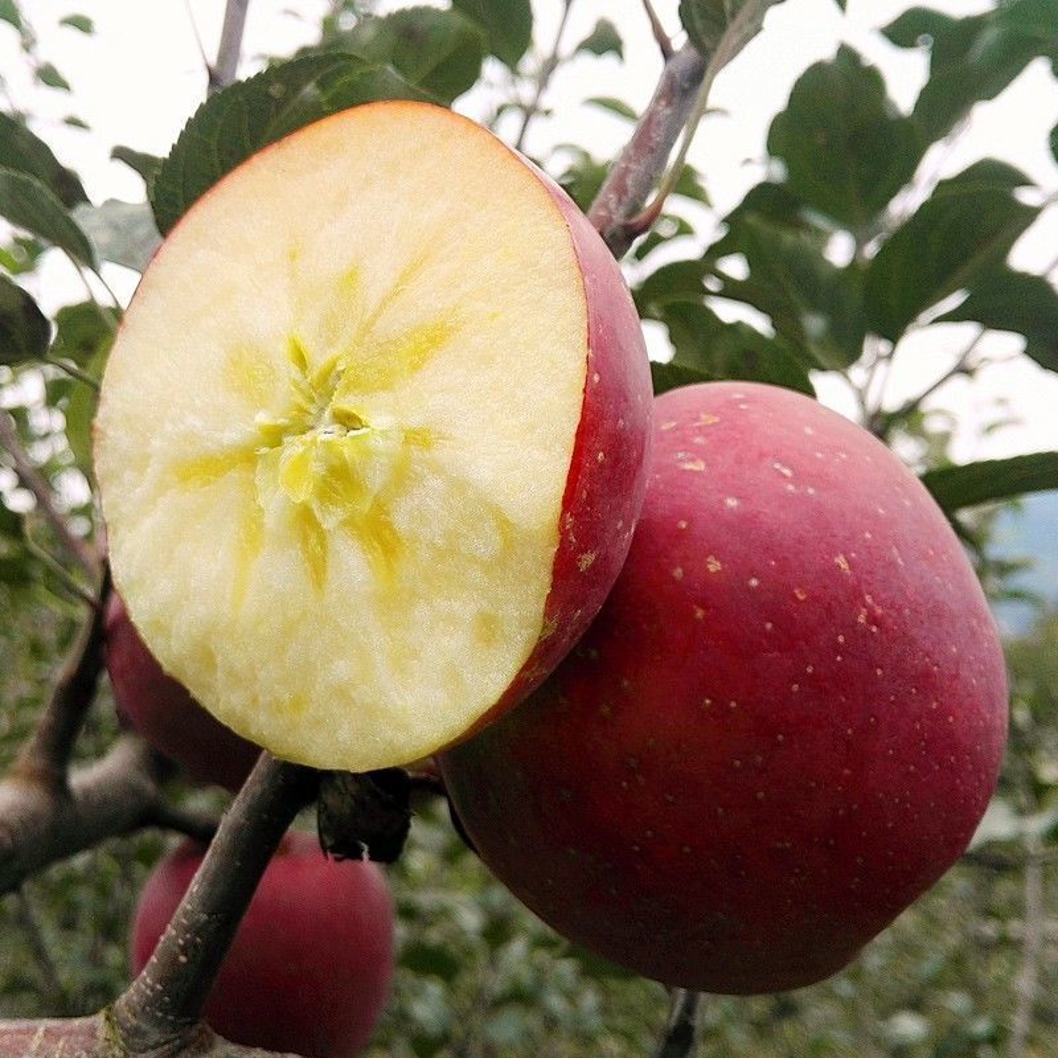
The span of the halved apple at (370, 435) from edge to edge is 8.1 cm.
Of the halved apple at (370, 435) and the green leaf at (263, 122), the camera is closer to the halved apple.
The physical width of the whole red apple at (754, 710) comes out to 7.7 cm.
